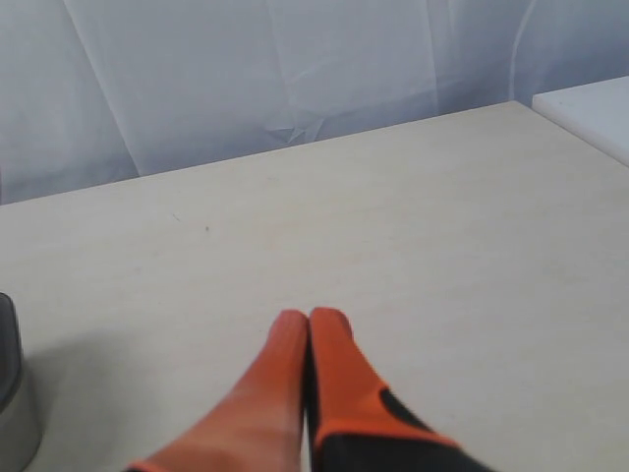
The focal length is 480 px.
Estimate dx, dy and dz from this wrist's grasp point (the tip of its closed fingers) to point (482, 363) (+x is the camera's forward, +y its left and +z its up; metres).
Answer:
(0.206, -0.114, -0.068)

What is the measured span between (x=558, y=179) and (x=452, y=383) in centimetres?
28.2

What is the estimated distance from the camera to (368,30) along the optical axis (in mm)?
640

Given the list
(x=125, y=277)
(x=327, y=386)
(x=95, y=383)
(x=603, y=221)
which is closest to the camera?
(x=327, y=386)

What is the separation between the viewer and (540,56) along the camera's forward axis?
2.283 ft

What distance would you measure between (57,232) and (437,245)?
0.442 meters

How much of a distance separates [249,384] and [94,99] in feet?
2.140

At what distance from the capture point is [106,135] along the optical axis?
2.206 feet

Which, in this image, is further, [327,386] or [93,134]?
[93,134]

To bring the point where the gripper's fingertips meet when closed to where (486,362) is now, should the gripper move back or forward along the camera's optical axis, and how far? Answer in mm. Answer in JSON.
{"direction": "forward", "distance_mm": 207}

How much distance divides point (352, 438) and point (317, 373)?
0.078 ft

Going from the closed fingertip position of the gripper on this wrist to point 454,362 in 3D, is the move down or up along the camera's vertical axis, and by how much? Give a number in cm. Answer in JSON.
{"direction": "down", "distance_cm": 6.8}

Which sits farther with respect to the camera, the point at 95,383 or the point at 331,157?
the point at 331,157

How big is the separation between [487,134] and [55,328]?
1.710 feet

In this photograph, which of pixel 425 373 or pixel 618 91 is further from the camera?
pixel 618 91

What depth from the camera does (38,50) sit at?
603mm

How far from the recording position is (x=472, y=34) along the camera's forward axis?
66.4cm

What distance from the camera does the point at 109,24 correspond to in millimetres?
596

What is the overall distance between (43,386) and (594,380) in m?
0.389

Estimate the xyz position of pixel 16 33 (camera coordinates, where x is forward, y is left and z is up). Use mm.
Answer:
(589, 358, 218)

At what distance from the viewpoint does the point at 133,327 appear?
415 millimetres

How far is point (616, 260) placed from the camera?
0.387 metres

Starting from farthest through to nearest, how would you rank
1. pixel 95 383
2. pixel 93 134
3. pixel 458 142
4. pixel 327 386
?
pixel 93 134
pixel 458 142
pixel 95 383
pixel 327 386

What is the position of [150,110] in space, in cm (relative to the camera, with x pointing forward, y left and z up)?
(66.1, 22.0, 14.1)

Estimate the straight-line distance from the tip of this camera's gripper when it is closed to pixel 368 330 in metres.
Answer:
0.257

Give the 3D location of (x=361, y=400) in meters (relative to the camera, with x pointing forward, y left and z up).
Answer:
(0.077, -0.008, -0.029)

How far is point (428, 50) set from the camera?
2.188ft
